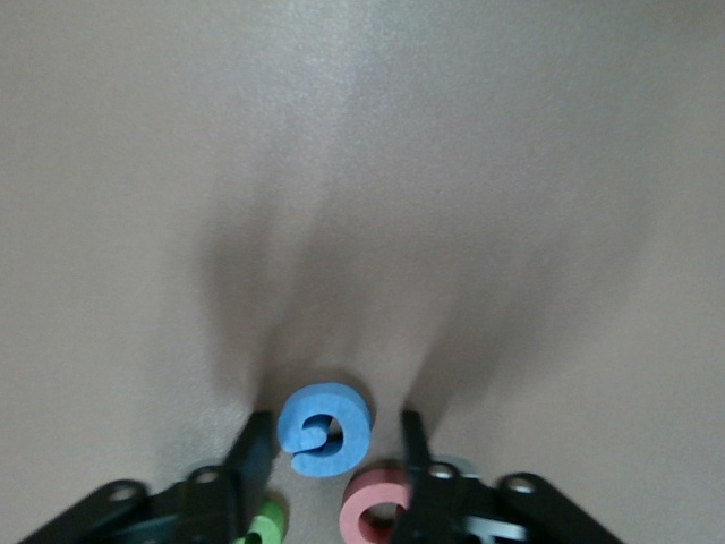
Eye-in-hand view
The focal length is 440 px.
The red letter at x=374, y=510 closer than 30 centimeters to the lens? yes
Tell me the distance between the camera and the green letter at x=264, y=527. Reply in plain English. About 15.5 centimeters.
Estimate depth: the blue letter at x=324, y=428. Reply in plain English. I'd say 14.7 centimeters.
